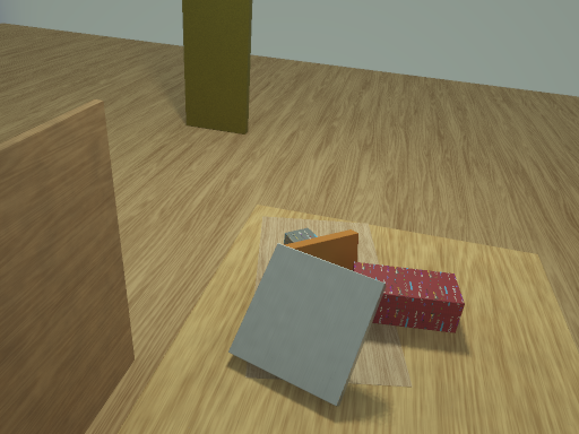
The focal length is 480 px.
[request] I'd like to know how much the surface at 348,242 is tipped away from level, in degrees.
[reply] 76
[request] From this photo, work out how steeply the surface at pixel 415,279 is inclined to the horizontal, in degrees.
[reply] 0
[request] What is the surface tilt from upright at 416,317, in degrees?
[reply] 0
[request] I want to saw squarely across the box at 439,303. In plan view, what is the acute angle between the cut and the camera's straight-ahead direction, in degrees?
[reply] 6
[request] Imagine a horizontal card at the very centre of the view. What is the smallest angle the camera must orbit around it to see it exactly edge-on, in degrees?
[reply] 30
